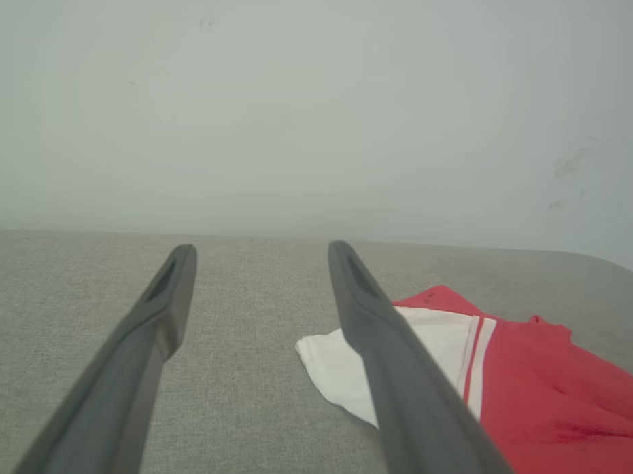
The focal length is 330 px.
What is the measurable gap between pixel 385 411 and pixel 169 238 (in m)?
0.401

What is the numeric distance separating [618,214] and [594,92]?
13.18 inches

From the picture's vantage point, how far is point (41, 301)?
0.260 m

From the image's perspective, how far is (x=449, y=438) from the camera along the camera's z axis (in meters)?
0.056

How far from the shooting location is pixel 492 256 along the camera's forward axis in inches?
20.14

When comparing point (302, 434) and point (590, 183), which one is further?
point (590, 183)

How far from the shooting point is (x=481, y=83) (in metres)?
0.586

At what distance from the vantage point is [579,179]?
29.22 inches

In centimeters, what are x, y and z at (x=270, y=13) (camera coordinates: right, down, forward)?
(-6.4, -31.9, 45.6)

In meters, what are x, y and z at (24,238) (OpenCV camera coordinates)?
(-0.345, 0.002, 0.350)

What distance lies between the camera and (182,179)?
0.537m

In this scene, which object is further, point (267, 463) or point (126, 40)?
point (126, 40)

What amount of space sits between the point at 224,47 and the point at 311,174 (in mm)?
242

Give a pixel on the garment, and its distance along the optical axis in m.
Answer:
[525,382], 0.260 m

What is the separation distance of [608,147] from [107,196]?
978 millimetres

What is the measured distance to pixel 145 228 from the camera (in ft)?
1.841

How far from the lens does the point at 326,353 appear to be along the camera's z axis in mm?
266

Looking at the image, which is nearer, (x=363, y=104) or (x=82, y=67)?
(x=82, y=67)
